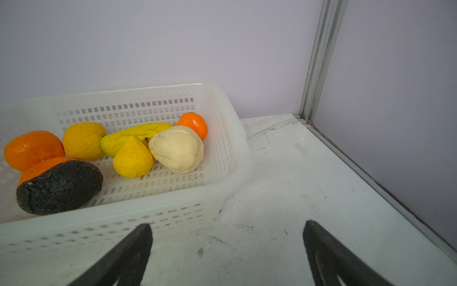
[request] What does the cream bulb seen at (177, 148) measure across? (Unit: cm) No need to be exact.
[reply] 7
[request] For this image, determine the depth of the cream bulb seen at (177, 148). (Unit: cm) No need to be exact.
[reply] 22
